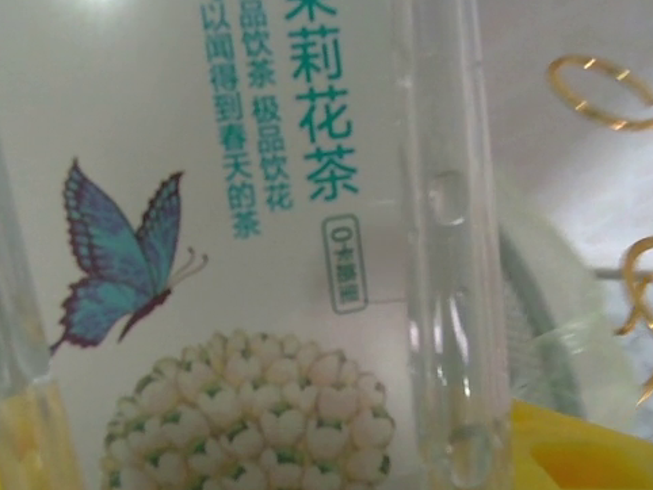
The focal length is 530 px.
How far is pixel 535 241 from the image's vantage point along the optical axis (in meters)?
0.186

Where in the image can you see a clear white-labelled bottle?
(248, 259)

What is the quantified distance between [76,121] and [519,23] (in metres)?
0.343

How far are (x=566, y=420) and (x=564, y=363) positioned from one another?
0.094 meters

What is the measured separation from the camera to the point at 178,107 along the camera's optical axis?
0.060 metres

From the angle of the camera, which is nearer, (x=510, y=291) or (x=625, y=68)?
(x=510, y=291)

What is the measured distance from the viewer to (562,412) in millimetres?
159

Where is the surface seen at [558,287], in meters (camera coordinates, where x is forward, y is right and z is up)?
(0.177, 0.075, -0.014)

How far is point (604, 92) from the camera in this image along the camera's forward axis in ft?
1.325

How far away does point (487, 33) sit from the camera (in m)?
0.342

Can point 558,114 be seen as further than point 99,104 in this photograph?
Yes

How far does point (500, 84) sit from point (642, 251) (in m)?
0.351

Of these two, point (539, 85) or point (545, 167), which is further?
point (545, 167)

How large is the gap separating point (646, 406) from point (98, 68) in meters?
0.606

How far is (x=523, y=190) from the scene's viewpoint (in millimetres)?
492

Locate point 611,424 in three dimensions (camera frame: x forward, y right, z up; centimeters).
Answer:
(16.3, 8.5, -5.3)

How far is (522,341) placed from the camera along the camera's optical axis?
17.4cm

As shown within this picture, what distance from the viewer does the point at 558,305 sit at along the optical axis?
0.570 ft
